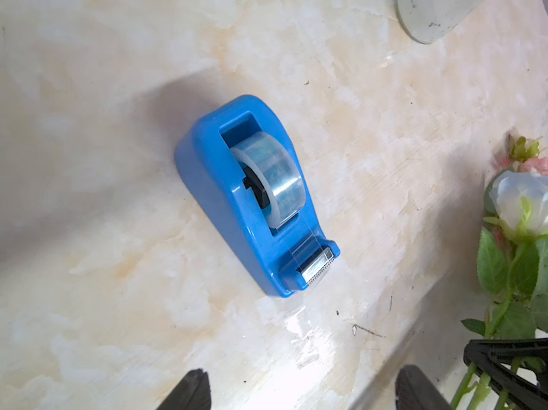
Q: Would a block dropped immediately to the image-right of the bouquet crowd the space between the bouquet and the tape?
A: no
Q: If the photo were a map with north at the top, would the blue dispenser be south of the tape?
A: yes
Q: To tow the bouquet farther from the tape, which way should the robot drag it, left or right?
A: right
Q: A gripper starting at the camera moves straight at a fixed speed. Which of the tape or the bouquet takes less time to reach?
A: the tape
